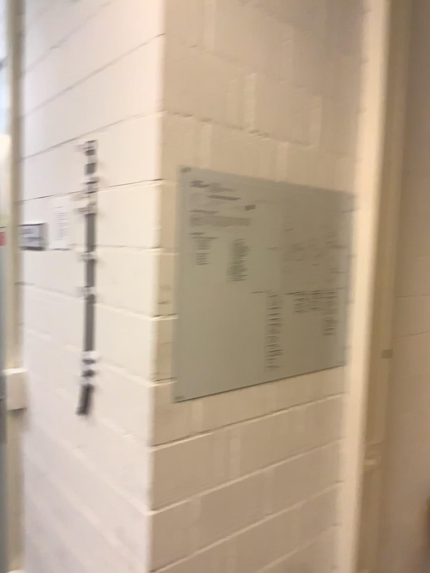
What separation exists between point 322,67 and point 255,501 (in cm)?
116

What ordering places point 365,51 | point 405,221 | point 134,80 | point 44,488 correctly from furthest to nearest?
point 44,488
point 405,221
point 365,51
point 134,80

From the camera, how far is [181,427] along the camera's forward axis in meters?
1.09

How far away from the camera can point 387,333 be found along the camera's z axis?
4.88 ft

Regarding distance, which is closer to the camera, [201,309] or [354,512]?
[201,309]

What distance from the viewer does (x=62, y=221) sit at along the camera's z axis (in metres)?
1.56

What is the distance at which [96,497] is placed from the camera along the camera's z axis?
4.64ft

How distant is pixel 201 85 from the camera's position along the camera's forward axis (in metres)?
1.04

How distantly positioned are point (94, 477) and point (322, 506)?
69cm

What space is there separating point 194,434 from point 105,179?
0.66 m

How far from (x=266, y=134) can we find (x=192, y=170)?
0.24 meters

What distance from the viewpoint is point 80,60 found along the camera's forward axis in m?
1.42

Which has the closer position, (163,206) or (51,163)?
(163,206)

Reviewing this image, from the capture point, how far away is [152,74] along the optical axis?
1120 mm

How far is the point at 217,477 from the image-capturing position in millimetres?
1167

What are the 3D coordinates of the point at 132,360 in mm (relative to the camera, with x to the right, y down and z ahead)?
(-206, 201, 1196)

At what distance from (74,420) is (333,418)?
83 centimetres

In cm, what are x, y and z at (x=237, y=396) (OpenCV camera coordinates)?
(6, 29, 118)

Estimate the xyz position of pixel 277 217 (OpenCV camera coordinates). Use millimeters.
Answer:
(162, -160, 1210)

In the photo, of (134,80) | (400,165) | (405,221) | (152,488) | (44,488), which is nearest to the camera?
(152,488)

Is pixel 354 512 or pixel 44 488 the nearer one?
pixel 354 512

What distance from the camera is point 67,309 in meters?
1.55

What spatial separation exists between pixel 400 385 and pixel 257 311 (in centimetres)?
83
